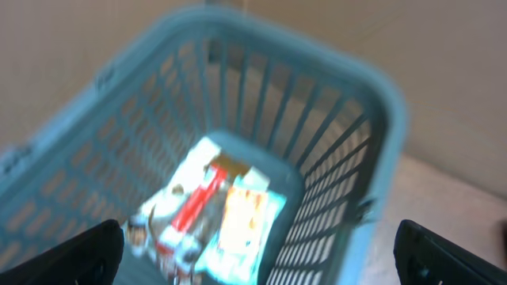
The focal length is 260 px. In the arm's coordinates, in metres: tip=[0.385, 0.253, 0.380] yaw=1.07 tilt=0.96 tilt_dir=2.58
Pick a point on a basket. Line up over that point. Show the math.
Basket: at (223, 78)
Going straight down, the gripper lands at: (232, 269)
Offset right in the image ≈ -0.030 m
Offset up in the image ≈ 0.264 m
Image right, in the arm's axes = (cos(yaw), sin(yaw)) = (cos(1.07), sin(1.07)) = (0.480, 0.877)
Image up, in the arm's axes = (-sin(yaw), cos(yaw)) = (-0.877, 0.480)
Move = offset right × image right + offset up × image up = -0.030 × (0.480, 0.877) + 0.264 × (-0.877, 0.480) = (-0.246, 0.100) m
Goal = tip + move = (0.385, 0.253) + (-0.246, 0.100) = (0.139, 0.353) m
Length of the move = √((-0.246)² + 0.100²) = 0.266 m
Lined up before moving (within 0.02 m)? 0.266 ≥ 0.02, so no
